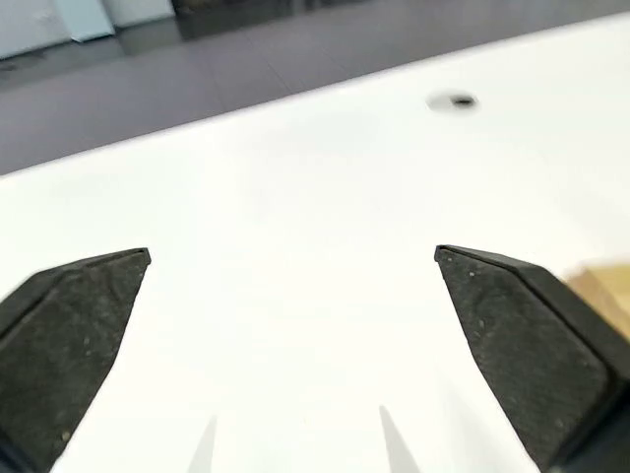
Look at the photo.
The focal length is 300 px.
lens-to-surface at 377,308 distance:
20 centimetres
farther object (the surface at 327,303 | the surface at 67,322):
The surface at 327,303
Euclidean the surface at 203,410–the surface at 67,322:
13 centimetres
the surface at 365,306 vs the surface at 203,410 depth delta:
3 centimetres
